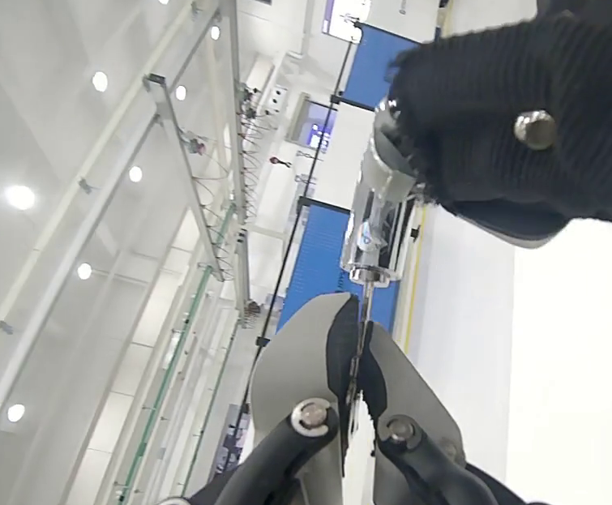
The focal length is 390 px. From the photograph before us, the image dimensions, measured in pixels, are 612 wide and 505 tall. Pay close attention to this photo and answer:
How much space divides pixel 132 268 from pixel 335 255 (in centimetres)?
325.7

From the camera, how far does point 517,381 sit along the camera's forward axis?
47.0 cm

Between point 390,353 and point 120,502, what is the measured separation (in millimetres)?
6103

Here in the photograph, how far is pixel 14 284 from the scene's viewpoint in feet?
10.999

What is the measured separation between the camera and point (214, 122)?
6.121 metres

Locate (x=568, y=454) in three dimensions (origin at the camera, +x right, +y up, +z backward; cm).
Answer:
(27.1, -20.4, -33.7)

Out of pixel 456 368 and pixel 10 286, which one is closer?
pixel 456 368

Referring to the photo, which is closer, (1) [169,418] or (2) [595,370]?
(2) [595,370]

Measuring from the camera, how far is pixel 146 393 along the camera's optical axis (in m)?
5.430

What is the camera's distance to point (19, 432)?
146.47 inches

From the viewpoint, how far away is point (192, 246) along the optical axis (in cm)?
623.0

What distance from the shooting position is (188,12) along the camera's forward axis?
5362 mm

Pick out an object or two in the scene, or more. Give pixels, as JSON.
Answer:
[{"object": "lock", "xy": [381, 217]}, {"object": "key", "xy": [367, 294]}]

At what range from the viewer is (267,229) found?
6008 mm

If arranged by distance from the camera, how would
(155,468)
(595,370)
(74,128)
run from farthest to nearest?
(155,468), (74,128), (595,370)

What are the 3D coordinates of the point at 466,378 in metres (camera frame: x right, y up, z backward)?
(0.823, -0.634, -1.847)

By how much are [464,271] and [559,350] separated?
201.2 cm

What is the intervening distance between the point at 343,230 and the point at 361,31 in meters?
2.726
